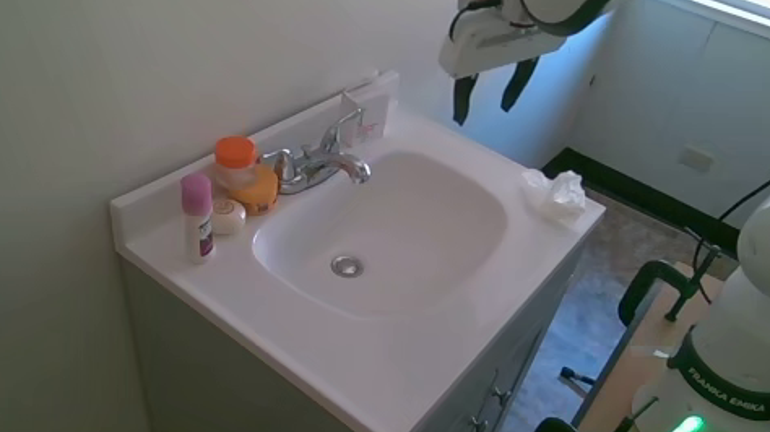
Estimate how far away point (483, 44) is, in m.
0.806
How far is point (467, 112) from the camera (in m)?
0.902
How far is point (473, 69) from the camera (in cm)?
82.6
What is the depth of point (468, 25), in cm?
77.3
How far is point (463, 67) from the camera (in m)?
0.814
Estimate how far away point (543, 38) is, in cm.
85.6
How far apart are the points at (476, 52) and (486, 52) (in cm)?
1.8
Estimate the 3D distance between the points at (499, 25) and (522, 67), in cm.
12.1
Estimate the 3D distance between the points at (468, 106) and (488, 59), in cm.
8.1
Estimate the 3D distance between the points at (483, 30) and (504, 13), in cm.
3.3
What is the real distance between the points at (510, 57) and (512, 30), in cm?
4.3
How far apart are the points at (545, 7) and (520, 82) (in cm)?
27.0
